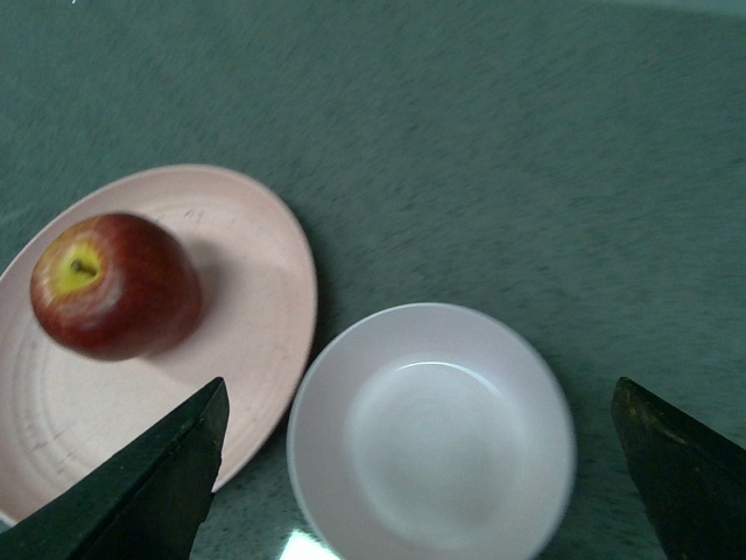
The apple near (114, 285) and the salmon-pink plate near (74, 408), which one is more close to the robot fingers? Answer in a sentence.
The apple is nearer.
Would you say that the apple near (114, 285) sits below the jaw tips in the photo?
No.
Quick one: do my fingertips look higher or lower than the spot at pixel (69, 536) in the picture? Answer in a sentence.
In the picture, the fingertips appear higher than the spot at pixel (69, 536).
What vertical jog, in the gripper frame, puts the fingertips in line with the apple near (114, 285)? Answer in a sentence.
The gripper should go 0.043 m down.
